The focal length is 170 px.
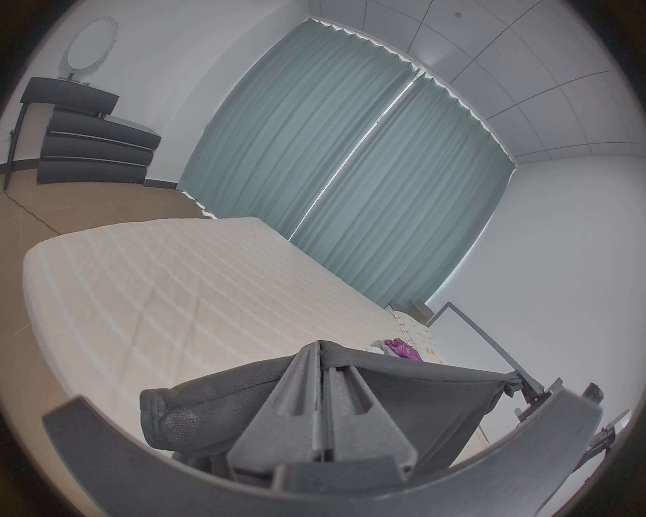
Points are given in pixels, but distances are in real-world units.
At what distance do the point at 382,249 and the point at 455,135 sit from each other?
1.572 meters

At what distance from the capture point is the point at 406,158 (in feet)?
4.897

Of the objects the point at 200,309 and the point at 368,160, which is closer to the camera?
the point at 200,309

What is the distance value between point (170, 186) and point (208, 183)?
571mm

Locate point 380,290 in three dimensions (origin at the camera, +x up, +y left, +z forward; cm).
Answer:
(-35.0, -63.7, 184.6)

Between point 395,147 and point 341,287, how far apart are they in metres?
1.461

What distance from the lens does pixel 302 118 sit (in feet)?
4.777

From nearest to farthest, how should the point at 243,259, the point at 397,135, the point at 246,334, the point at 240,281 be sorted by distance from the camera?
1. the point at 246,334
2. the point at 240,281
3. the point at 243,259
4. the point at 397,135

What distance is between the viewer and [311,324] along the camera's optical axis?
670 millimetres

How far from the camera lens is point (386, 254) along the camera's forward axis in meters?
1.747

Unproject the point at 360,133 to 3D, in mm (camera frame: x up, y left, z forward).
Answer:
(1228, -374, 1465)

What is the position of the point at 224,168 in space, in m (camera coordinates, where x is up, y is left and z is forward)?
(0.987, 1.066, 1.620)

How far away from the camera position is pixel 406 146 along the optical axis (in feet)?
4.797

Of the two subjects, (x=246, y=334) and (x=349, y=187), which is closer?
(x=246, y=334)

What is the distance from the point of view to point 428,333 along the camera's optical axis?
54.38 inches

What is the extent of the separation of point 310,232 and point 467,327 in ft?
5.595

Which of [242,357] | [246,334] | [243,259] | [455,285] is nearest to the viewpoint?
[242,357]

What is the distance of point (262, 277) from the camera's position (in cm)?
73.8

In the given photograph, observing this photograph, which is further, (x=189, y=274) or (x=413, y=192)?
(x=413, y=192)

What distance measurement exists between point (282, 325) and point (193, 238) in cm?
50.3

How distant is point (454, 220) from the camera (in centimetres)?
160.7

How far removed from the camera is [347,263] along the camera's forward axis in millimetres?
1794

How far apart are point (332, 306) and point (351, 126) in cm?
166.6
